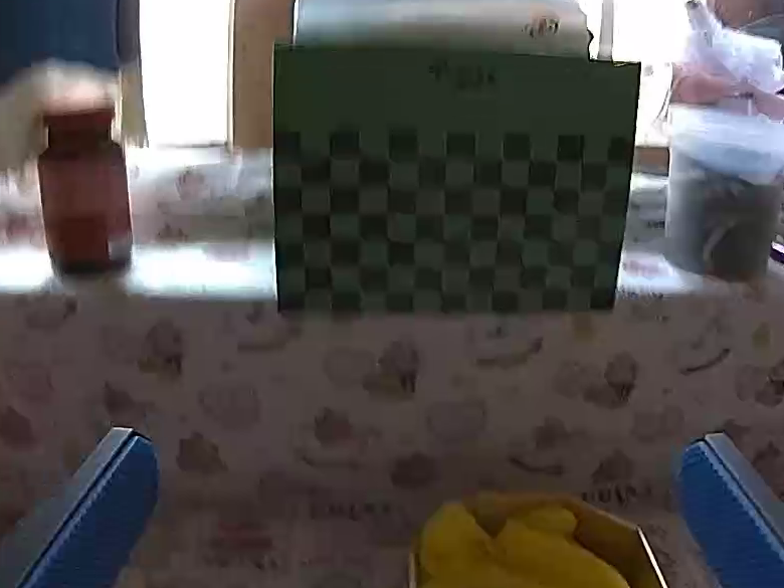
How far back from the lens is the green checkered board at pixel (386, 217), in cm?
28.9 centimetres from the camera.
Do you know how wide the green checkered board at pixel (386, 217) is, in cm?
8.9 centimetres wide.
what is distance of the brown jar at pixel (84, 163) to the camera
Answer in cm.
Around 32.0 centimetres.
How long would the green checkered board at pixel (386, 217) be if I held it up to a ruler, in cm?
It measures roughly 17.2 centimetres.
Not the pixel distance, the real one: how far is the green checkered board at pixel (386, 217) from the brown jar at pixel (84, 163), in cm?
18.4 centimetres
